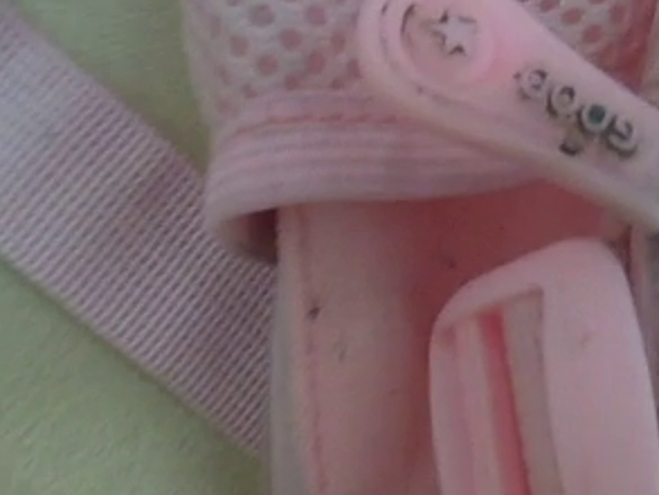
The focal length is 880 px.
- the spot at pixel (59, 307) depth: 12.0 cm
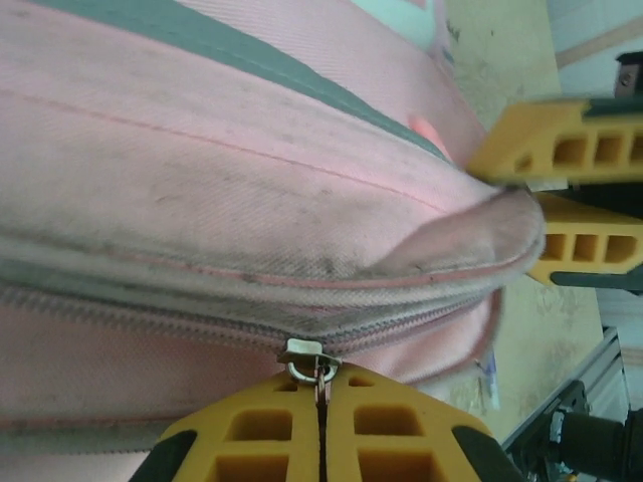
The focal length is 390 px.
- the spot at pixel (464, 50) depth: 43.5 cm
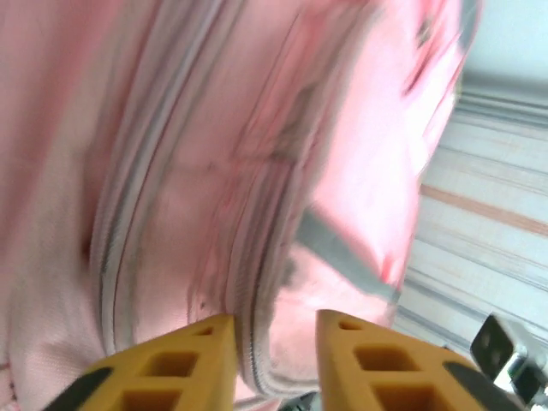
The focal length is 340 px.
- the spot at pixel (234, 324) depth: 8.6 cm
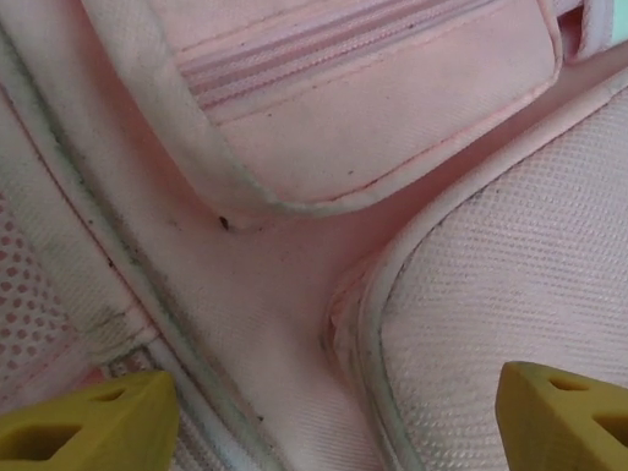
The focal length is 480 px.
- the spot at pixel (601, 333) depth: 12.3 cm
